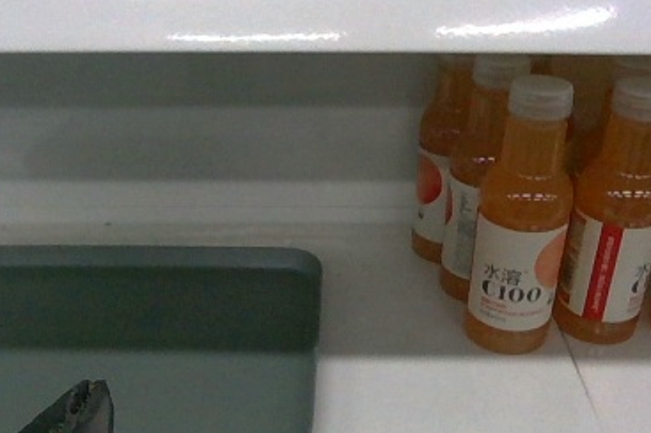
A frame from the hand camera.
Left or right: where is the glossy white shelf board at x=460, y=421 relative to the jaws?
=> right
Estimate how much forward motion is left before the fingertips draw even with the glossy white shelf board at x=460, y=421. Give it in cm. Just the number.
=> 26.4
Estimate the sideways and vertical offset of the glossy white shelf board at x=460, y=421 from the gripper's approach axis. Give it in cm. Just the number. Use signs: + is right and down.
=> (7.0, 26.2)
